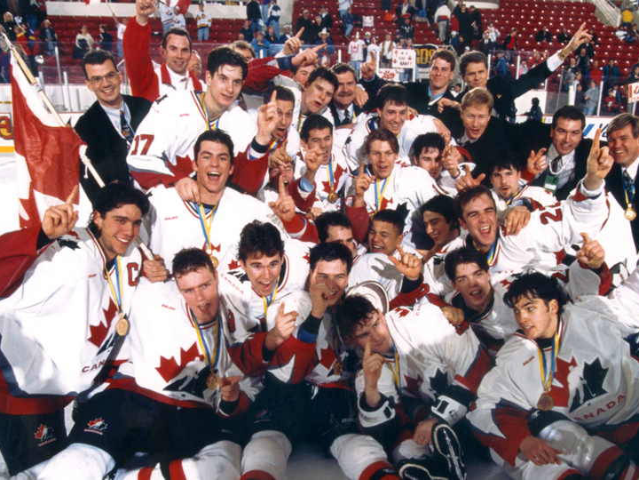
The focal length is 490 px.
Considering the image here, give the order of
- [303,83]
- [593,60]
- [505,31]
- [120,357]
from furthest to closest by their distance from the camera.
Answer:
[505,31] > [593,60] > [303,83] > [120,357]

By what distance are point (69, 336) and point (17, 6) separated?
12588 mm

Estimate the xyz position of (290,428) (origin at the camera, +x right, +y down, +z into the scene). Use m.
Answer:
(-0.14, 0.95, 2.50)

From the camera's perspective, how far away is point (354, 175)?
172 inches

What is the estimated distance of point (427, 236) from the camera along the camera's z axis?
12.6 ft

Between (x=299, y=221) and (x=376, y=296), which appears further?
(x=299, y=221)

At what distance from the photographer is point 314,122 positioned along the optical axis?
403 cm

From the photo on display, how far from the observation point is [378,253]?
3.24 meters

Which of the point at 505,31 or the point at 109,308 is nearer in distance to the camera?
the point at 109,308

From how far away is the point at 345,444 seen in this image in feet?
7.69

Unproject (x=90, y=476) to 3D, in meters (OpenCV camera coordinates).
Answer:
(-0.92, 0.95, 2.01)

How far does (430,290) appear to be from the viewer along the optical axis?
122 inches

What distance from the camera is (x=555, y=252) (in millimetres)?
3220

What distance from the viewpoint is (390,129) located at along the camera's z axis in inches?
168

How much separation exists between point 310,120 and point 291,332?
2.25 m

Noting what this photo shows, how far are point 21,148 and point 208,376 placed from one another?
1.71 metres

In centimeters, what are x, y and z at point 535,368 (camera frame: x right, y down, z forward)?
(101, 60, 226)

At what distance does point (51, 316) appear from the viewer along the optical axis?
2252mm

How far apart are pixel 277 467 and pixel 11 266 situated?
4.58 ft

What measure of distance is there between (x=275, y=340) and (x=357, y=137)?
2699mm

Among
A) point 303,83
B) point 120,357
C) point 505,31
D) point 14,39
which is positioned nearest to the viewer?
point 120,357

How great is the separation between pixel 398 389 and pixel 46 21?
13.1 m

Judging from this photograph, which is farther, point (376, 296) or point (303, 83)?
point (303, 83)
